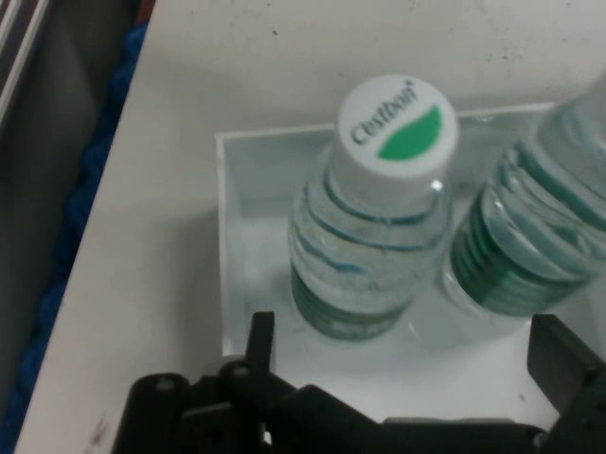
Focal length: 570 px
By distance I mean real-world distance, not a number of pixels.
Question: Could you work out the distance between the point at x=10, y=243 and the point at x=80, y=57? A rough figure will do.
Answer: 266 mm

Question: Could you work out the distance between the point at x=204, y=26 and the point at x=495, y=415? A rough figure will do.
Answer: 319 mm

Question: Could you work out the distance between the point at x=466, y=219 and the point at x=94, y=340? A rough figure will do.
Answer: 216 mm

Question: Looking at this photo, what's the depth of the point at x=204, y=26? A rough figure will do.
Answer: 414 mm

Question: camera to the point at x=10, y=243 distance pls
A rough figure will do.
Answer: 575 mm

